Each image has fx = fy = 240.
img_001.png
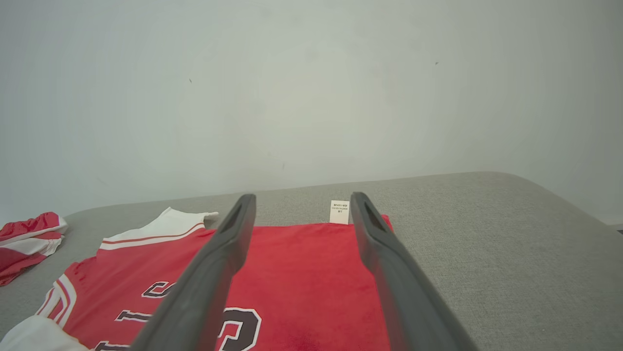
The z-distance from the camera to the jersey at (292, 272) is twenty-six centimetres.
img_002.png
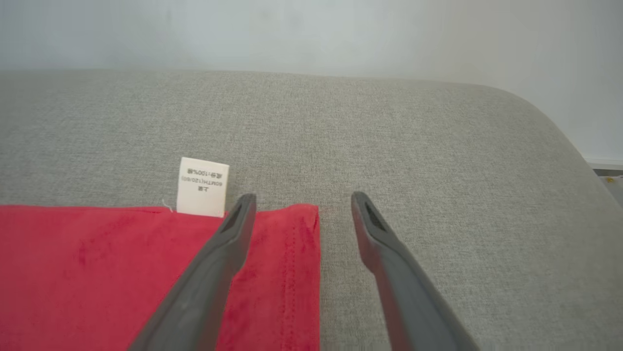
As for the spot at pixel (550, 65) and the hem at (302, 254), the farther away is the spot at pixel (550, 65).
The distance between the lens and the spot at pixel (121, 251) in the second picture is thirteen centimetres.
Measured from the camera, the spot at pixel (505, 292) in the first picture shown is twenty-one centimetres away.
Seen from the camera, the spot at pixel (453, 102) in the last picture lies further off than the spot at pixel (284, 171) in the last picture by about seven centimetres.
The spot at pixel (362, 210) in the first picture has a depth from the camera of ten centimetres.
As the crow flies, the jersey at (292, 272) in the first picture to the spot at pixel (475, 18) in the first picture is sixty centimetres.
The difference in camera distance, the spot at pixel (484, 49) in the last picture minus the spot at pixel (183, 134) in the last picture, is seventeen centimetres.
